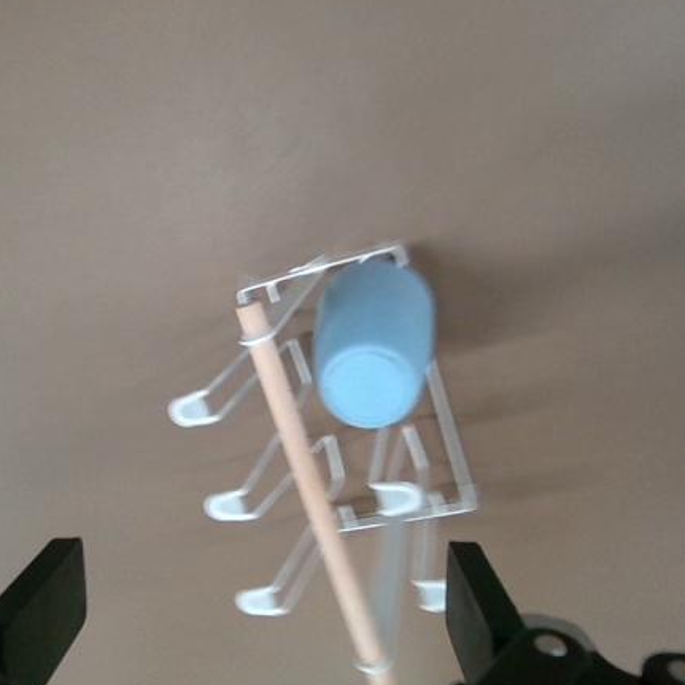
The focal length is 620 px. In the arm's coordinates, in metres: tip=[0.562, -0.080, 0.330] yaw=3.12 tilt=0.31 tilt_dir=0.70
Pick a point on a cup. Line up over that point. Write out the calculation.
Cup: pixel (374, 347)
Going straight down, the gripper lands at: (359, 370)
Gap right in the picture ≈ 0.007 m
Gap up in the picture ≈ 0.013 m
Picture right, in the arm's axes = (cos(yaw), sin(yaw)) = (cos(3.12), sin(3.12)) = (-1.000, 0.022)
Picture up, in the arm's axes = (-sin(yaw), cos(yaw)) = (-0.022, -1.000)
Move = gap right × picture right + gap up × picture up = 0.007 × (-1.000, 0.022) + 0.013 × (-0.022, -1.000) = (-0.007, -0.013) m
New position = tip + move = (0.562, -0.080) + (-0.007, -0.013) = (0.555, -0.093) m
Distance to move = √((-0.007)² + (-0.013)²) = 0.015 m
Lined up before moving (within 0.02 m)? 0.015 < 0.02, so yes
